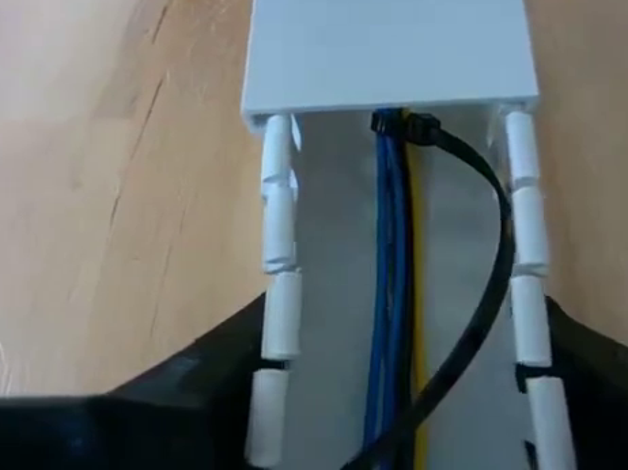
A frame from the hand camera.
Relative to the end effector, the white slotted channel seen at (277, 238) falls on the left.
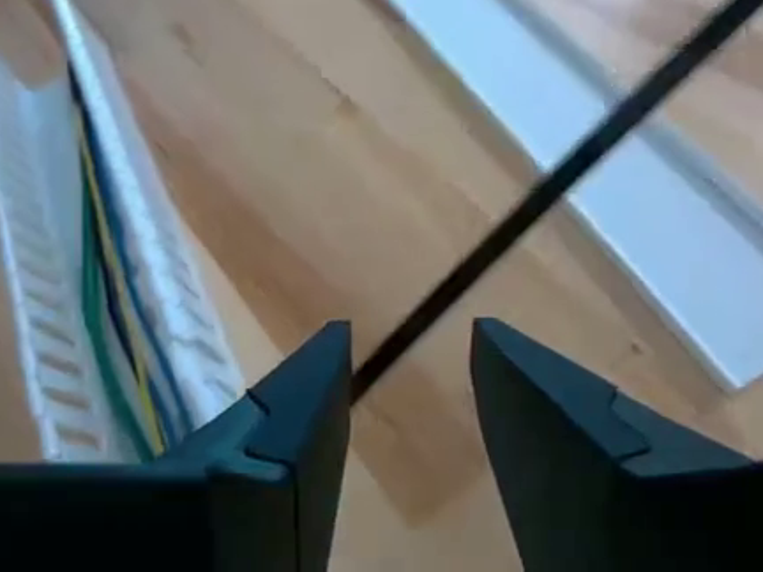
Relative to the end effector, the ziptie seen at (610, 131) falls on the right.
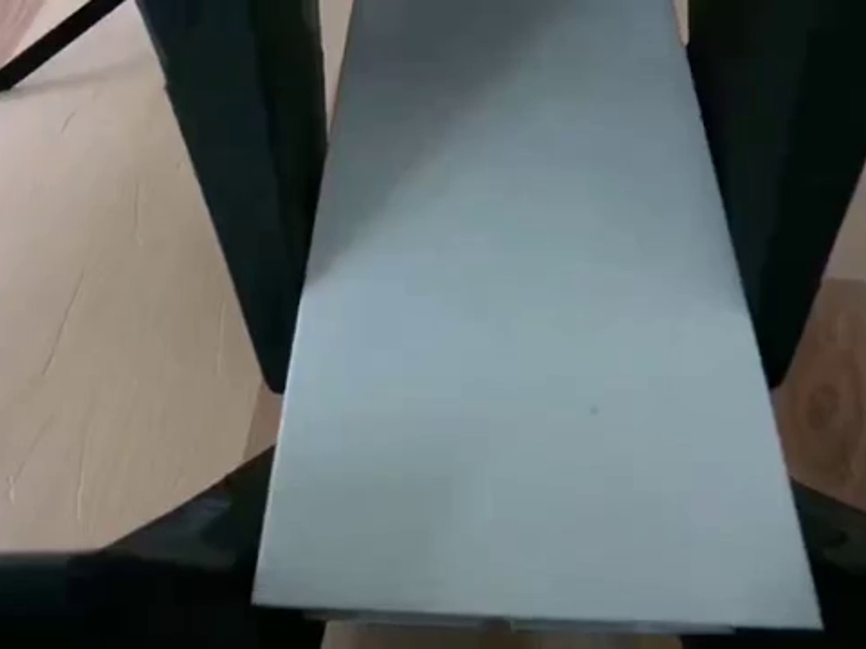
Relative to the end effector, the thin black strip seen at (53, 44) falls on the left.
